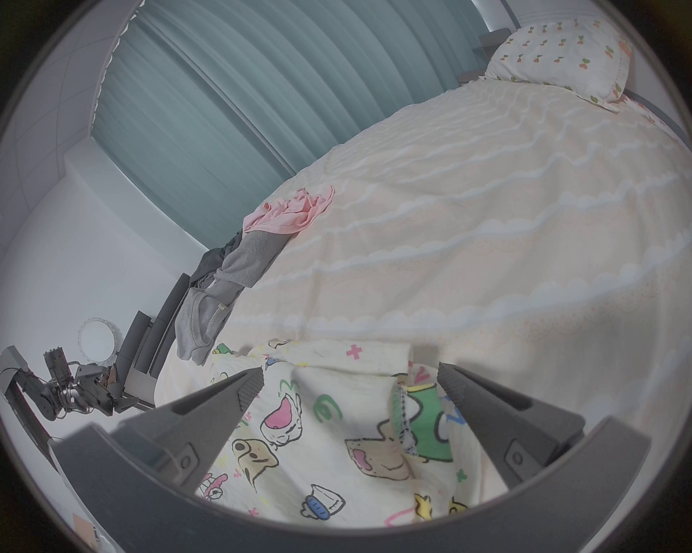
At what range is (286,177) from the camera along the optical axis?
1.332m

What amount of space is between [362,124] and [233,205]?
4.458 ft

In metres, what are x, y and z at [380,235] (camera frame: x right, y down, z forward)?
(0.043, -0.050, 0.222)

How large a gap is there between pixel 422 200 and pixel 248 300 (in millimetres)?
360

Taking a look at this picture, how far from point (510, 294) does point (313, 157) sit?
4.745ft

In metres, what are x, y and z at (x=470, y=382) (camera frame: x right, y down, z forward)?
(0.051, 0.043, 0.061)

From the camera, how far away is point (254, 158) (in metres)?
1.210

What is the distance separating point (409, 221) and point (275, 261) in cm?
28.6

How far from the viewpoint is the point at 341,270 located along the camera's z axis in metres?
0.224

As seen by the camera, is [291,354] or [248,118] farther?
[248,118]

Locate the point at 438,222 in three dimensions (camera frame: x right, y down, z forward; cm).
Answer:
(9.8, -5.7, 17.9)

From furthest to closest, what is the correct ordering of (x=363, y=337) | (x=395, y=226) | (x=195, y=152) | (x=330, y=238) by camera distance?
(x=195, y=152) → (x=330, y=238) → (x=395, y=226) → (x=363, y=337)

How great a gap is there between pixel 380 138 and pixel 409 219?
0.511m

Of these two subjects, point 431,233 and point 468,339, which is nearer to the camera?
point 468,339

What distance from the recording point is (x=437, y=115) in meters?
0.401

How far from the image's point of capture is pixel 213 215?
168.6 cm

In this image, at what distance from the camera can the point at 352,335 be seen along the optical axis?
16.3 centimetres

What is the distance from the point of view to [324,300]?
0.211m

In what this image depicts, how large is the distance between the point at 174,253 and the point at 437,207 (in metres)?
2.645

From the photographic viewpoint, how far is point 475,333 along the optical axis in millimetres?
105

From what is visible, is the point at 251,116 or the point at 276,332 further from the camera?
the point at 251,116

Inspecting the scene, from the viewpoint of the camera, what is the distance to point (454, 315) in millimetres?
121

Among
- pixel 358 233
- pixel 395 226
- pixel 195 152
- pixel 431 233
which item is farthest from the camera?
pixel 195 152
